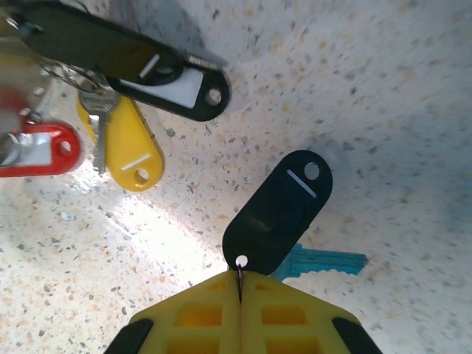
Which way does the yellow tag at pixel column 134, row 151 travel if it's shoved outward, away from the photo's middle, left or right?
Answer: Left
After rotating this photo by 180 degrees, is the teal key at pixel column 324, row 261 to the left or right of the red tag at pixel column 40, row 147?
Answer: Left
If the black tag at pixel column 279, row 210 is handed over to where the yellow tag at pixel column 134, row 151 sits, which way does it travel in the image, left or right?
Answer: Left
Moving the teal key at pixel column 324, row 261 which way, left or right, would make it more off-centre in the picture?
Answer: Right
